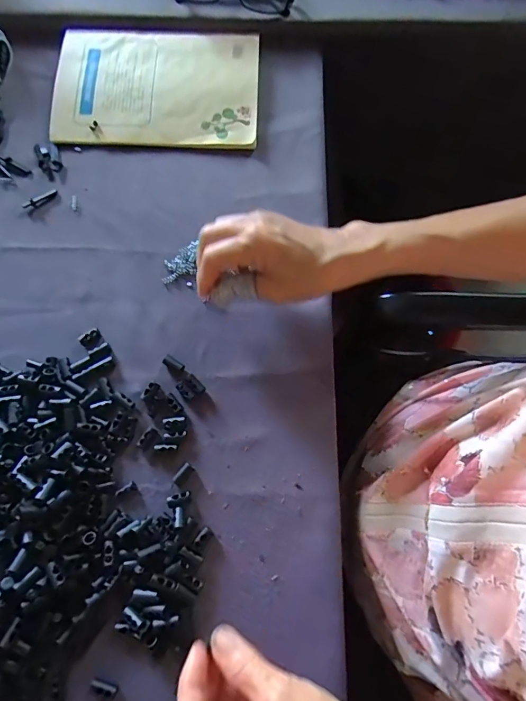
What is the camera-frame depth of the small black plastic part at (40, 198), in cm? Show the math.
Edges: (22, 207), (58, 193)
Actual span parallel to the image plane ≈ 3.7 cm
Apparent span = √((58 - 22)² + (207 - 193)²) = 39 px
Focal length ≈ 420 px
Distance = focal length × actual span / apparent span = 420 × 3.7 / 39 = 39.8 cm
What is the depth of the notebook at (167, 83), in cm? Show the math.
Edges: (52, 89), (258, 95)
Actual span parallel to the image plane ≈ 21.2 cm
Apparent span = √((258 - 52)² + (95 - 89)²) = 206 px
Distance = focal length × actual span / apparent span = 420 × 21.2 / 206 = 43.2 cm
